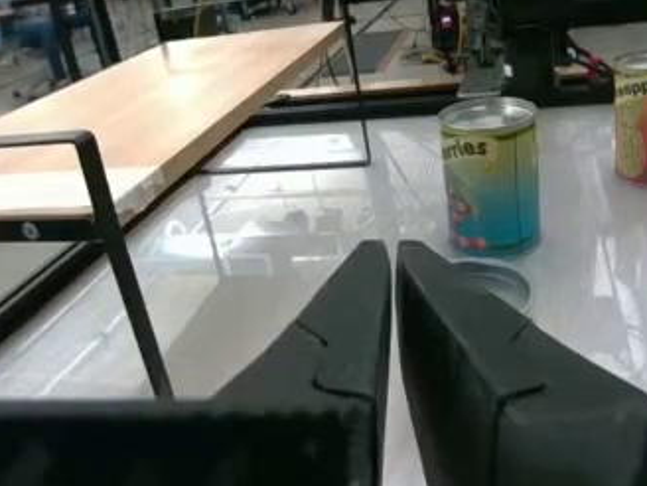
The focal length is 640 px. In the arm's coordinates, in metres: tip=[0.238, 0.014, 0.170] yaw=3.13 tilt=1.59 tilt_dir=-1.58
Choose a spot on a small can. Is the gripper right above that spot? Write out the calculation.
Small can: pixel (488, 123)
Spot straight below the gripper: below the image
Offset right in the image ≈ 0.079 m
Offset up in the image ≈ 0.306 m
Image right, in the arm's axes = (cos(yaw), sin(yaw)) = (cos(3.13), sin(3.13)) = (-1.000, 0.012)
Image up, in the arm's axes = (-sin(yaw), cos(yaw)) = (-0.012, -1.000)
Move = offset right × image right + offset up × image up = 0.079 × (-1.000, 0.012) + 0.306 × (-0.012, -1.000) = (-0.083, -0.305) m
New position = tip + move = (0.238, 0.014) + (-0.083, -0.305) = (0.155, -0.291) m
Length of the move = √((-0.083)² + (-0.305)²) = 0.316 m
Lined up (within 0.02 m)? 0.316 ≥ 0.02, so no
